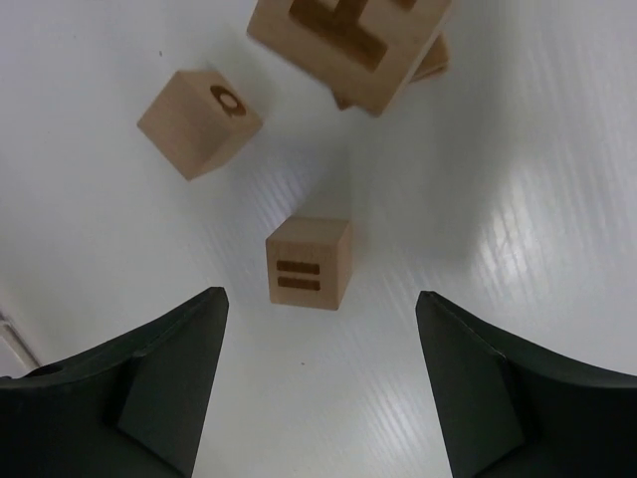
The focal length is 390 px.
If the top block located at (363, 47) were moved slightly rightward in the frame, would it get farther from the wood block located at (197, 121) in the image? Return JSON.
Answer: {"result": "yes"}
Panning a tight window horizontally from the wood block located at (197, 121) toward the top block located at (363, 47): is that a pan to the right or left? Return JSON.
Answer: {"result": "right"}
